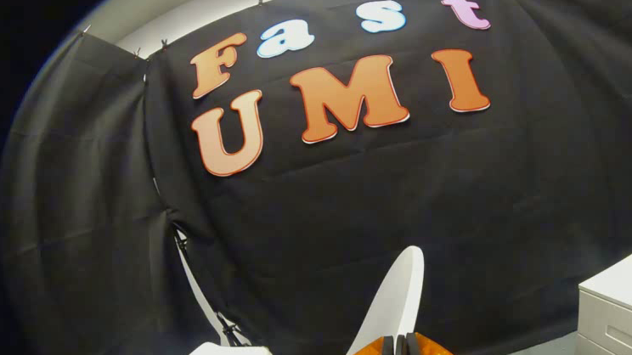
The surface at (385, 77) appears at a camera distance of 90.2 cm.
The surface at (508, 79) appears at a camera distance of 79.6 cm.
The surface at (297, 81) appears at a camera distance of 98.4 cm.
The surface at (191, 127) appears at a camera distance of 113.1 cm.
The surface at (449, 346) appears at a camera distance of 82.7 cm.
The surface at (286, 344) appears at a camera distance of 104.2 cm.
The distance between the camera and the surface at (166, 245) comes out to 109.1 cm.
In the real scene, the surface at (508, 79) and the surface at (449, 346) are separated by 129.4 cm, point to point.
